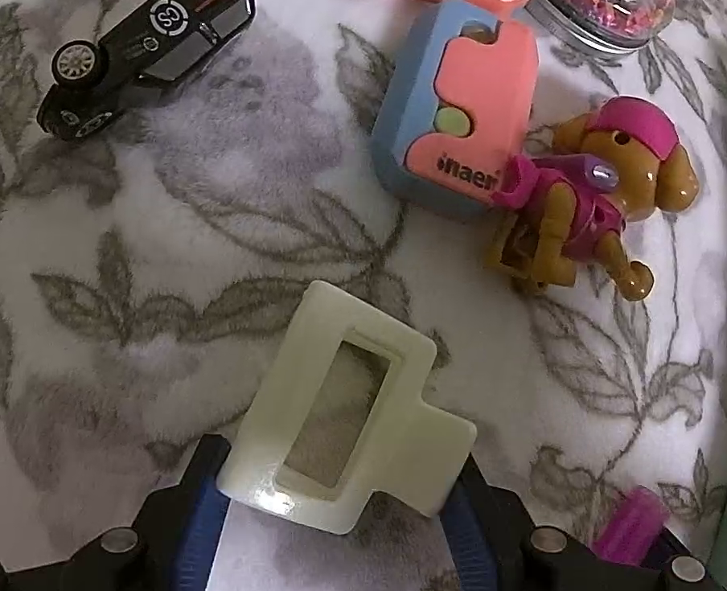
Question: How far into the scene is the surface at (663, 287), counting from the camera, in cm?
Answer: 16 cm

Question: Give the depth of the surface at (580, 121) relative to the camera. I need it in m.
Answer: 0.14 m

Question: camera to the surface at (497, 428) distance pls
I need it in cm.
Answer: 14 cm

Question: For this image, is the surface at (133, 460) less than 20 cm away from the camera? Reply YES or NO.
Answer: YES

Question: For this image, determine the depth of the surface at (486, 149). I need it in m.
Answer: 0.13 m

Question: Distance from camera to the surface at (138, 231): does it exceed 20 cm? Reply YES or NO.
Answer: NO

